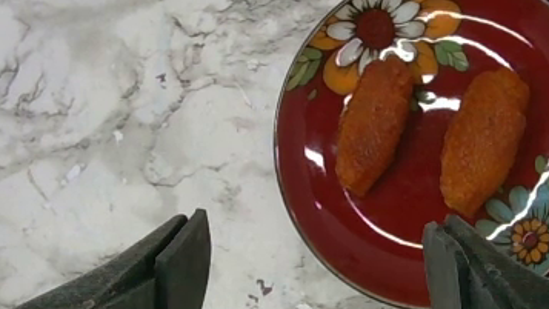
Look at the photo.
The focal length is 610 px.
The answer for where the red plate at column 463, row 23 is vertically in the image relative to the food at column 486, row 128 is up.
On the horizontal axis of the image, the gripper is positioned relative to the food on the left.
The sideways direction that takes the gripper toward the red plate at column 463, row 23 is right.
